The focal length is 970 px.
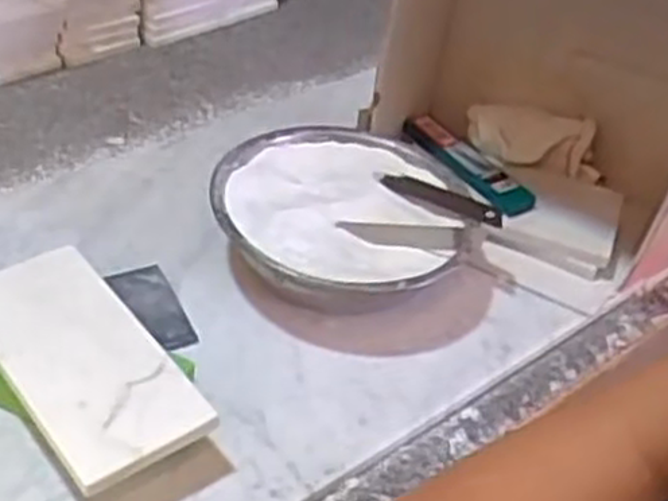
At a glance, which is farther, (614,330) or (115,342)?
(614,330)

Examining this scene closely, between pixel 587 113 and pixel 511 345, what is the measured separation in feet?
0.646

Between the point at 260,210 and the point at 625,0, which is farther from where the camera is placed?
the point at 625,0

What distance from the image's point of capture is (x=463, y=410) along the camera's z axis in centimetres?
57.2

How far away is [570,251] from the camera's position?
0.670 metres

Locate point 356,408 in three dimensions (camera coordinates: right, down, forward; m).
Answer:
(0.011, 0.088, 0.552)

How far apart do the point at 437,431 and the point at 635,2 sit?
327 millimetres

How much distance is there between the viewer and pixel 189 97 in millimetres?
799

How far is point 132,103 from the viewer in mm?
771

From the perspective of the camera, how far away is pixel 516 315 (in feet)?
2.075

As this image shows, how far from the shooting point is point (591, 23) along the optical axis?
686 millimetres

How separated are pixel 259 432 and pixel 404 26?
0.952 feet

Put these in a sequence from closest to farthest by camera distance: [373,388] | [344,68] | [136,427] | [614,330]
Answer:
[136,427] → [373,388] → [614,330] → [344,68]

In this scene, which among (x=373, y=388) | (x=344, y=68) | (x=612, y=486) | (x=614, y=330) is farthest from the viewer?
(x=344, y=68)

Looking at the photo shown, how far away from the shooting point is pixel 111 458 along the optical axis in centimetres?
45.0

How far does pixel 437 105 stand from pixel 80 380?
37.8cm

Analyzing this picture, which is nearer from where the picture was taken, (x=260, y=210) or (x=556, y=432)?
(x=556, y=432)

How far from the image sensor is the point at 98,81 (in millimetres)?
792

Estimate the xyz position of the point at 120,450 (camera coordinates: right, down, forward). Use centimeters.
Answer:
(-10.1, 9.4, 45.4)

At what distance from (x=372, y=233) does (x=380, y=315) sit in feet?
0.171

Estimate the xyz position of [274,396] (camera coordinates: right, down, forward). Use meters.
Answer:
(-0.034, 0.081, 0.547)

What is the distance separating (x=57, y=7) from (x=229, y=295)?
0.327 metres

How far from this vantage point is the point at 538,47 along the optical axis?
703mm
